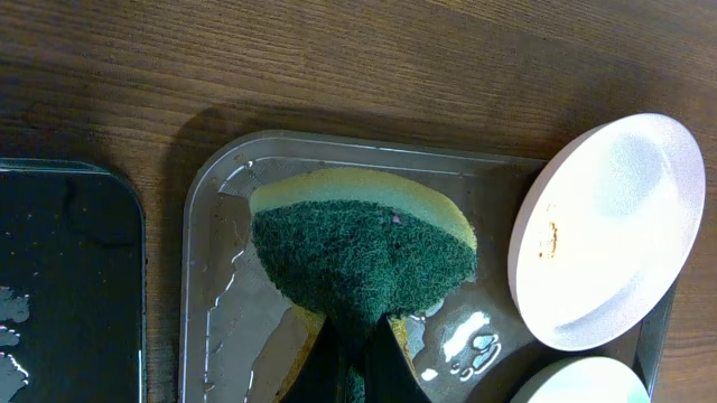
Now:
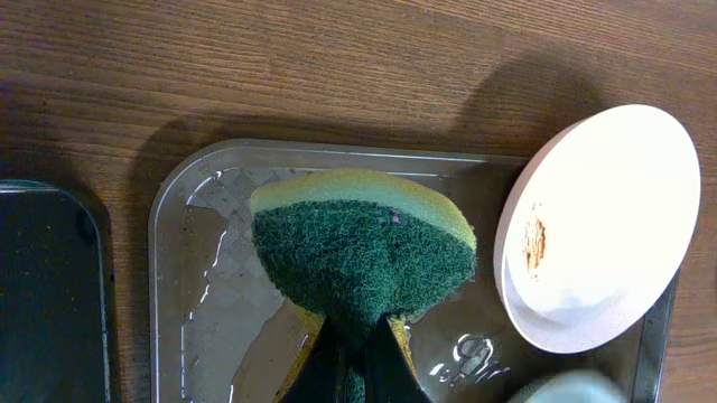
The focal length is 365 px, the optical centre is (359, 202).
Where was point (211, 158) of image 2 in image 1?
[245, 148]
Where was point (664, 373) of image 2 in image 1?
[658, 373]
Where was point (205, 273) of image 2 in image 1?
[233, 260]
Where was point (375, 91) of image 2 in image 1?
[404, 88]
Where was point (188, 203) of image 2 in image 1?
[220, 190]
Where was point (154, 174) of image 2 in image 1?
[188, 160]
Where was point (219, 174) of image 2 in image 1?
[250, 163]
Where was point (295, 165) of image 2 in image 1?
[324, 157]
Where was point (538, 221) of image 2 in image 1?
[551, 222]
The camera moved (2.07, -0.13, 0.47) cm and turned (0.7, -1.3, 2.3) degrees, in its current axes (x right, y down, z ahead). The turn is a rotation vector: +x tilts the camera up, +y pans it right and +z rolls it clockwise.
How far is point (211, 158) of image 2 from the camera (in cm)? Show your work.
In image 1: (245, 148)
Lens distortion: small
Corrected for the turn = (245, 148) rotated by (-0.7, 1.3, -2.3) degrees = (252, 157)
Parallax in x = 252 - 211 = 41 px
Pixels from centre = 252 - 359 = -107 px
Depth = (focal length * move right - pixels from centre * move ahead) / parallax = (365 * 2.07 - (-107) * 0.47) / 41 = (755.55 - (-50.29)) / 41 = 805.84 / 41 = 19.7 cm
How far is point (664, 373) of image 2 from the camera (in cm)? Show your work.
In image 1: (658, 373)
Lens distortion: small
Corrected for the turn = (658, 373) rotated by (-0.7, 1.3, -2.3) degrees = (681, 369)
Parallax in x = 681 - 664 = 17 px
Pixels from centre = 681 - 359 = 322 px
Depth = (focal length * move right - pixels from centre * move ahead) / parallax = (365 * 2.07 - 322 * 0.47) / 17 = (755.55 - 151.34) / 17 = 604.21 / 17 = 35.5 cm
